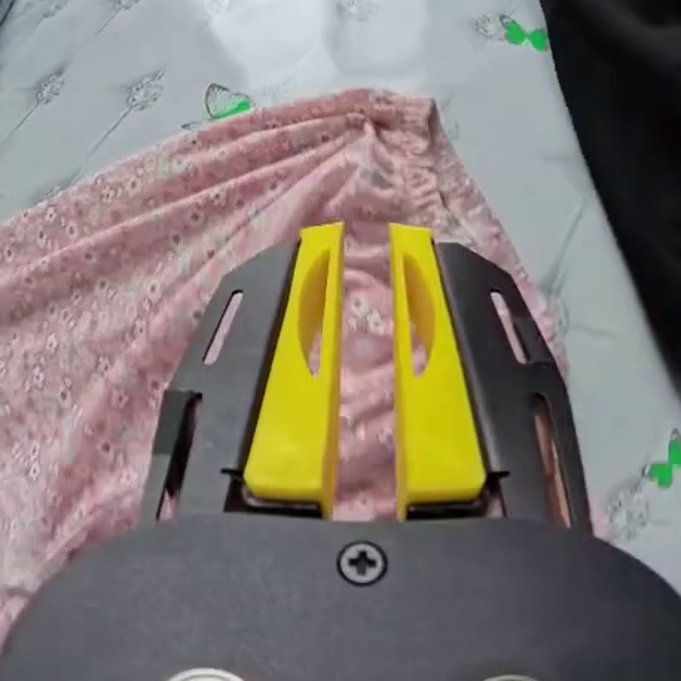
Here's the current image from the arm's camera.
point <394, 21> camera distance	264 millimeters
point <604, 94> depth value	219 millimeters
point <434, 37> z-depth	259 millimeters
lens-to-point <101, 385> distance	246 millimeters
camera distance difference point <34, 354> vs point <652, 536>	43 millimeters
depth of point <592, 414>	228 millimeters
distance from point <101, 385> to point <592, 414>	301 millimeters
